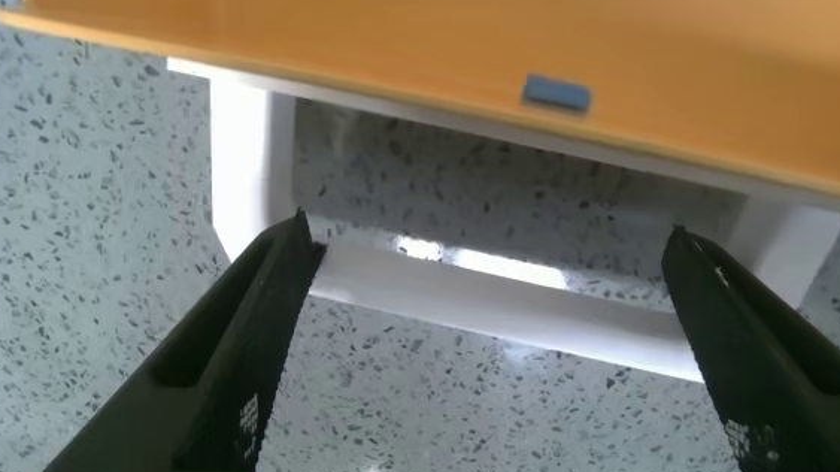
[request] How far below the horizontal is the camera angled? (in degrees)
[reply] Approx. 69°.
